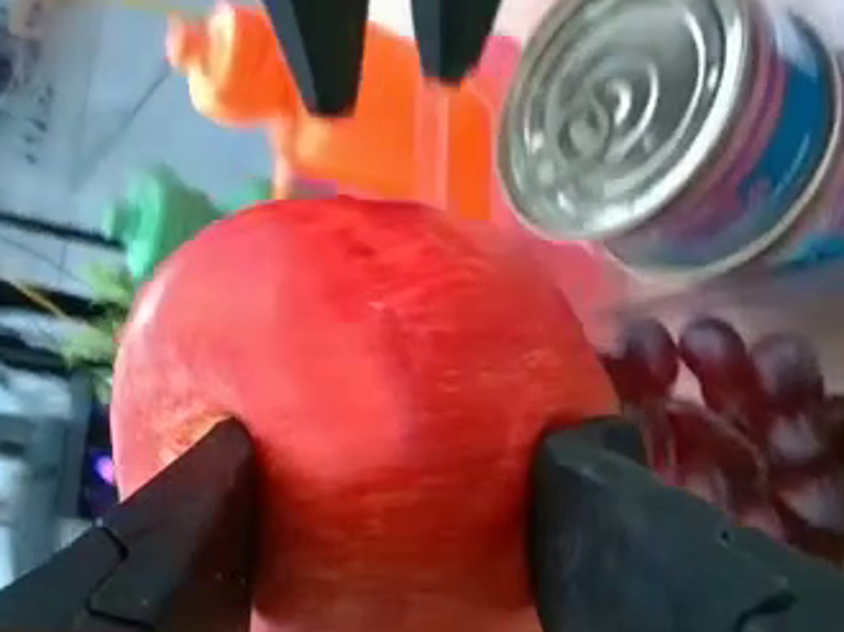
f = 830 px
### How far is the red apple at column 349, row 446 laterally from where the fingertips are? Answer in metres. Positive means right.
-0.005

